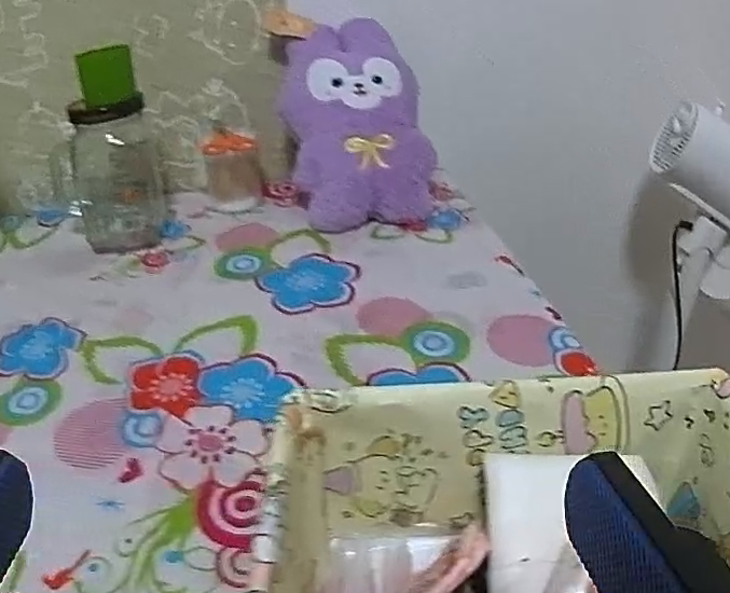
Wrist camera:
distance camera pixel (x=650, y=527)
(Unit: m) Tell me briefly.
The z-distance from the camera to pixel (x=650, y=527) is 0.092 m.
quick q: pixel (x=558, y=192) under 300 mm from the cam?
No
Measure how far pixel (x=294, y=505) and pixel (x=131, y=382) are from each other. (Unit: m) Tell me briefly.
A straight line from pixel (x=294, y=505) to pixel (x=131, y=382) would be 0.235 m long.
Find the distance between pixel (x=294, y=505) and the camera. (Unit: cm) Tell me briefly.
Along the camera's viewing axis, pixel (x=294, y=505) is 23.3 cm out.
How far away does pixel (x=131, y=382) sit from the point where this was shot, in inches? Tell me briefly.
The camera is separated from pixel (x=131, y=382) by 16.8 in.
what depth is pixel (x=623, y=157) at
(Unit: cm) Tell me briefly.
In camera coordinates, pixel (x=623, y=157) has a depth of 81.2 cm.
